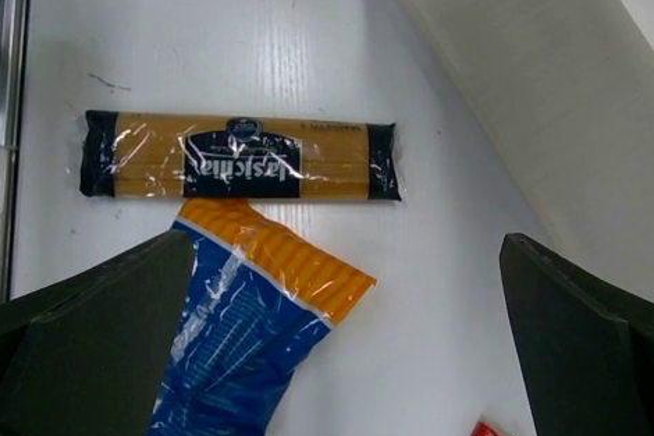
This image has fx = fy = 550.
Input: State the distance between the gripper fingertips and the spaghetti packet at pixel (242,158). Measure in m. No need to be exact. Leave out the unit.
Output: 0.36
Input: Do we move right or left to line up with the blue crinkly bag at pixel (235,358)?
Output: left
Input: Forward gap along the tool axis between gripper tips and the blue crinkly bag at pixel (235,358) in m? No need to be exact. Leave out the unit.
Output: 0.08
